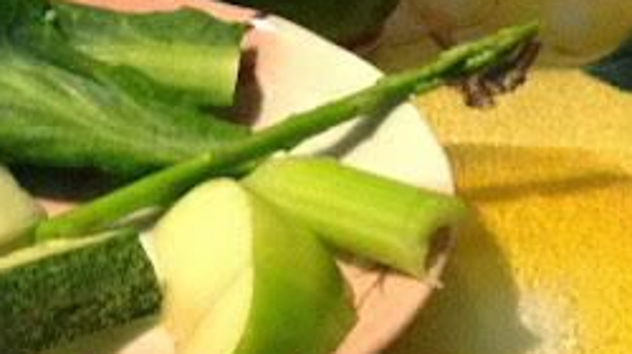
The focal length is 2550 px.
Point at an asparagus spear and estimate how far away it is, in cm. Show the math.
Location: (297, 130)
Endpoints: (34, 236), (534, 34)
Apparent size = sqrt((534 - 34)**2 + (236 - 34)**2) = 539 px
Actual size ~ 11.0 cm
Depth = focal length * actual size / apparent size = 2550 * 11.0 / 539 = 52.0 cm
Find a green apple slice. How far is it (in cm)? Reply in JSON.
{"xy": [246, 292], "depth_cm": 46.8}
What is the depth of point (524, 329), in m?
0.519
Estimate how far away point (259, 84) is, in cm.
54.9
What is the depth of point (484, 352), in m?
0.513
